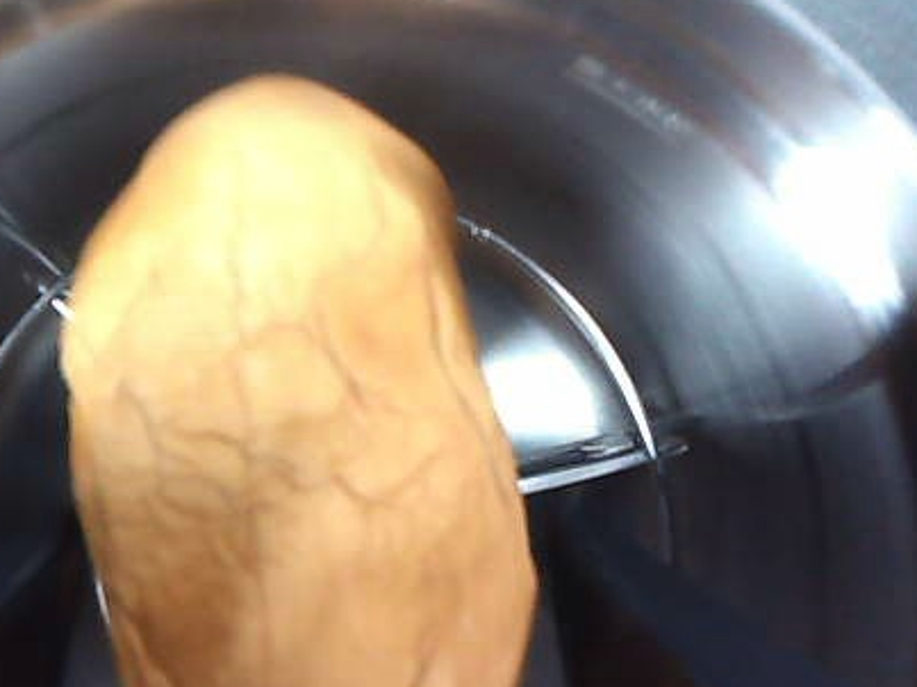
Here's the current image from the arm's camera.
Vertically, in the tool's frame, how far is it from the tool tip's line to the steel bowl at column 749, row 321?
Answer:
up: 2.4 cm
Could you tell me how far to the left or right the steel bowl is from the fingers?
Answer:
right: 5.2 cm
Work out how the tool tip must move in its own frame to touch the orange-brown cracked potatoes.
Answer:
left: 0.4 cm, up: 2.6 cm, back: 1.6 cm
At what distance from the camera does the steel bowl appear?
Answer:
12.4 cm
